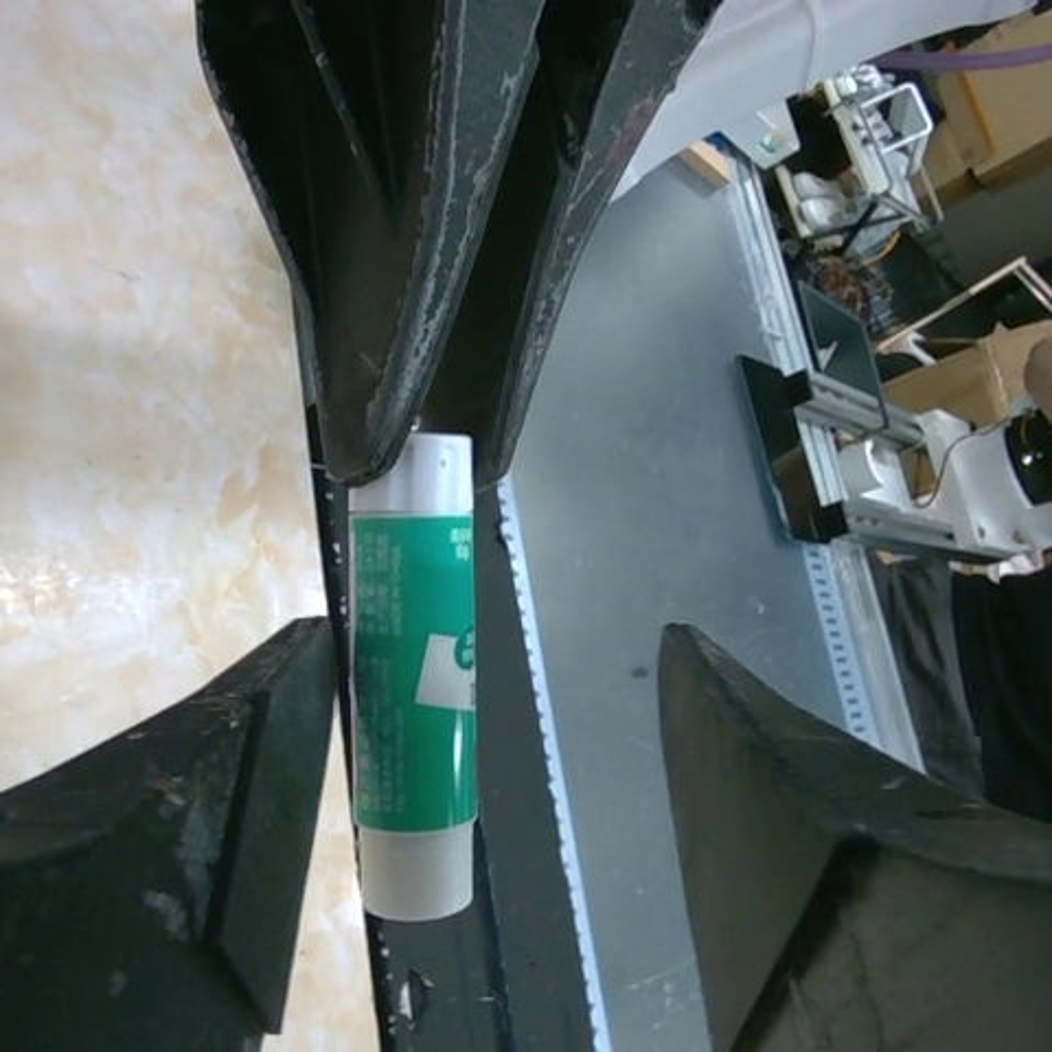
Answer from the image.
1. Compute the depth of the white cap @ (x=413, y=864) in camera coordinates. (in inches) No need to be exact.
6 in
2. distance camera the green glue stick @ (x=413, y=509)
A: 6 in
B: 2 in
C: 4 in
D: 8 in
A
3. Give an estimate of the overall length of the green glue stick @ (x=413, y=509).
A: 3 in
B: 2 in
A
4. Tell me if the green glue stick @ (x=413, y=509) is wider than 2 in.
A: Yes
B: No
B
